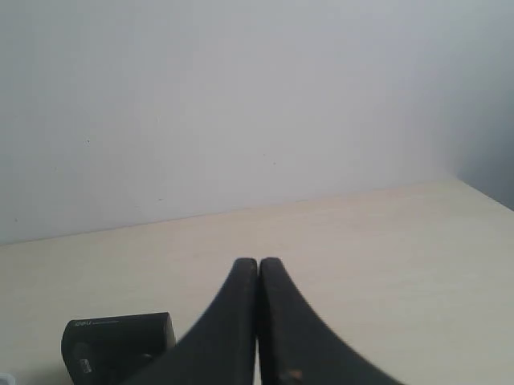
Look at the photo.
the barcode scanner at (104, 350) axial distance ahead of gripper:
0.18 metres
the barcode scanner at (104, 350) offset from gripper (L/R):
left by 0.13 metres
the barcode scanner at (104, 350) vertical misalignment, end effector frame:
down by 0.19 metres
